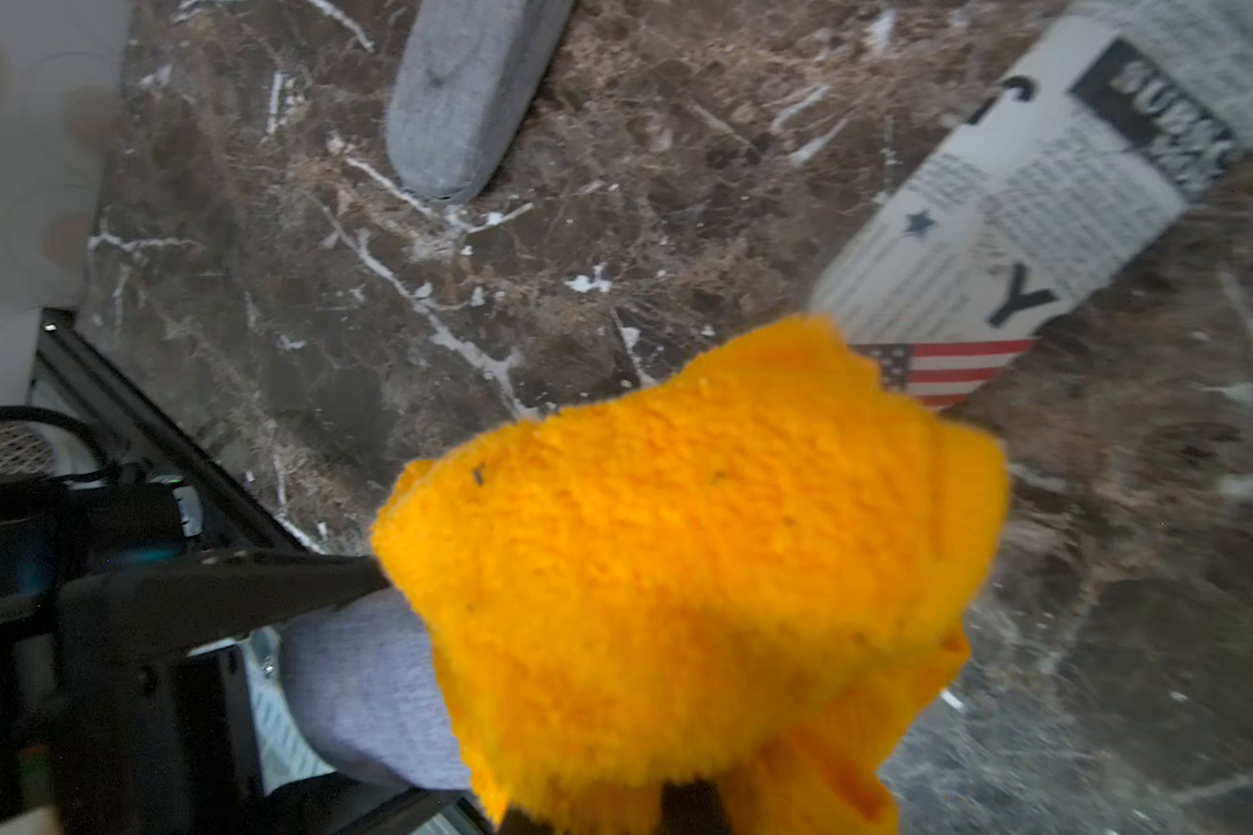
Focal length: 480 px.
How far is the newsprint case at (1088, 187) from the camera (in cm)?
12.8
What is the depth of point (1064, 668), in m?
0.163
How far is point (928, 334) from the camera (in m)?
0.151
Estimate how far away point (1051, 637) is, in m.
0.165
